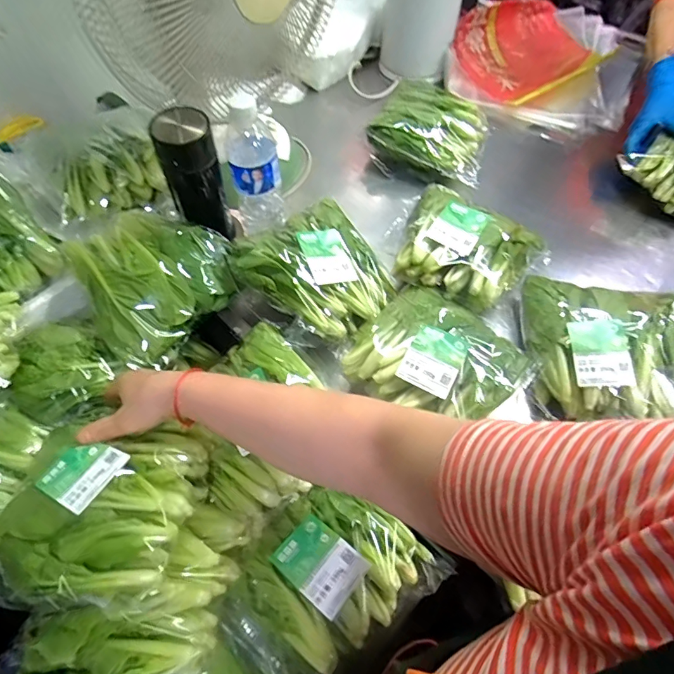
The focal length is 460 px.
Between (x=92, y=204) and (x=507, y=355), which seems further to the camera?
(x=92, y=204)

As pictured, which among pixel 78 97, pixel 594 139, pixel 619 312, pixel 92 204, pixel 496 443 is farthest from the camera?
pixel 594 139

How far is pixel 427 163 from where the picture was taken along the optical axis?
73.8 cm

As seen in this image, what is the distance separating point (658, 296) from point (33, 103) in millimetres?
933

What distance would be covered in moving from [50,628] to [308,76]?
3.000ft

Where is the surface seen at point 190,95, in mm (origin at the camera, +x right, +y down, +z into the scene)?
(-173, -286, 543)

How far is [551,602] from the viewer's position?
0.677ft

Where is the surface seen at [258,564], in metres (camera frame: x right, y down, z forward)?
(-0.075, 0.219, 0.440)

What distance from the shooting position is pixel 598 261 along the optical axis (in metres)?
0.66

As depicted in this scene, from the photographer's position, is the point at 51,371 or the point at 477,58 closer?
the point at 51,371

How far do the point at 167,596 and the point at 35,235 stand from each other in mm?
456

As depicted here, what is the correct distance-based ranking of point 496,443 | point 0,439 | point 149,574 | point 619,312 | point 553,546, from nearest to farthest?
point 553,546 → point 496,443 → point 149,574 → point 0,439 → point 619,312

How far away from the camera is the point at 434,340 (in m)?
0.53

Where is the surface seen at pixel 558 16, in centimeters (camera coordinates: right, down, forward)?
(44.4, -64.1, 91.7)

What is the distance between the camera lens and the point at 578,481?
216 millimetres

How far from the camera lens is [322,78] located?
0.88 m

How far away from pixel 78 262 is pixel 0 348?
0.408 feet

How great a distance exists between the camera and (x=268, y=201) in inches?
26.09

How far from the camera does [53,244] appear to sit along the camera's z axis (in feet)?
1.92

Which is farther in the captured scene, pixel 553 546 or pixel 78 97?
pixel 78 97

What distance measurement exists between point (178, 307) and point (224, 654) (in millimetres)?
360

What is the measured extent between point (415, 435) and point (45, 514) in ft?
1.08

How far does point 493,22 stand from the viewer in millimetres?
895
